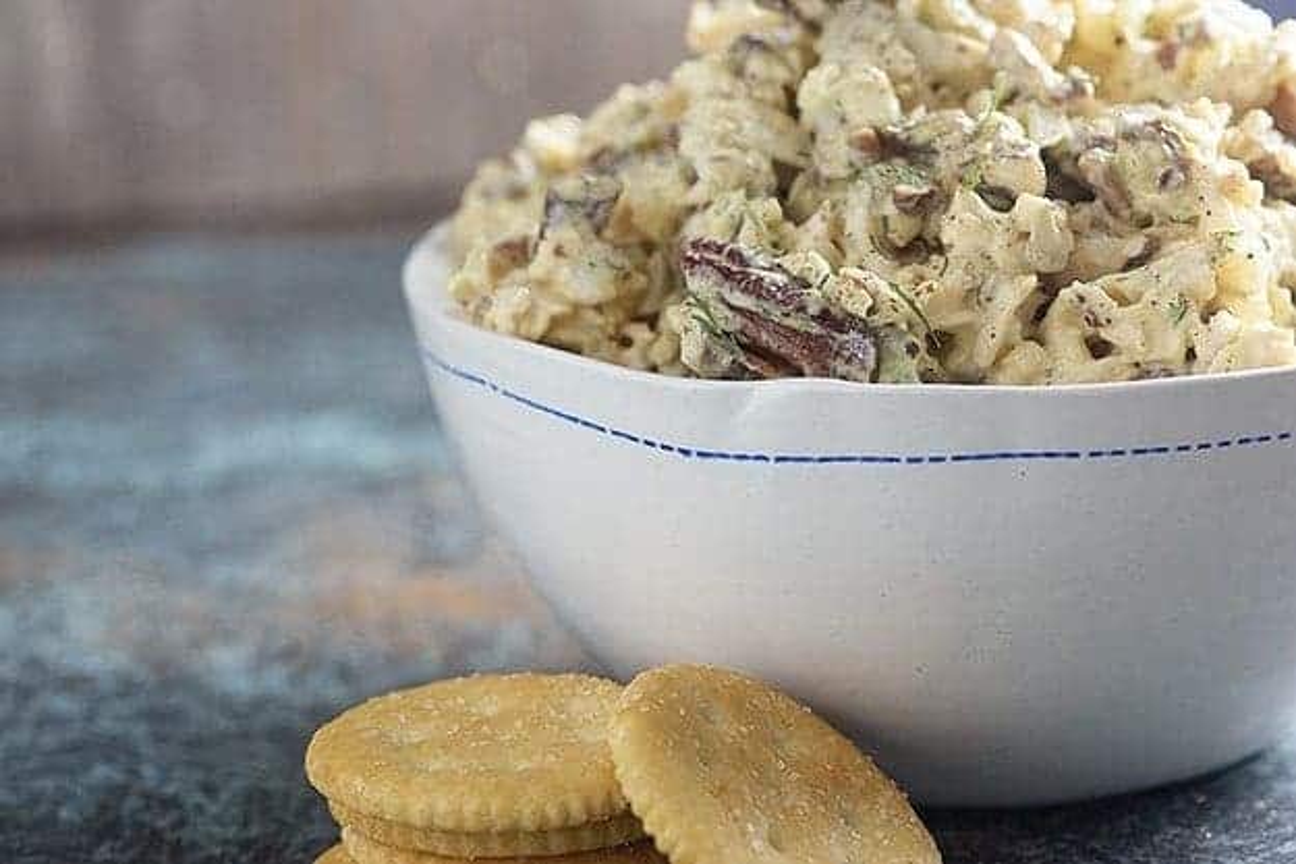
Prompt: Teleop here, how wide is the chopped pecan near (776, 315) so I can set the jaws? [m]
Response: Roughly 0.015 meters

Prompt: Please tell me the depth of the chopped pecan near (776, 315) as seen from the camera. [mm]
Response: Roughly 470 millimeters

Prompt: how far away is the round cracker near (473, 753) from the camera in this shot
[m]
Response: Roughly 0.470 meters

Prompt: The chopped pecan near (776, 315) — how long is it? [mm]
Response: Roughly 34 millimeters

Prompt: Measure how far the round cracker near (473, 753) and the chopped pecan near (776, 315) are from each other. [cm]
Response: Roughly 7.9 centimeters

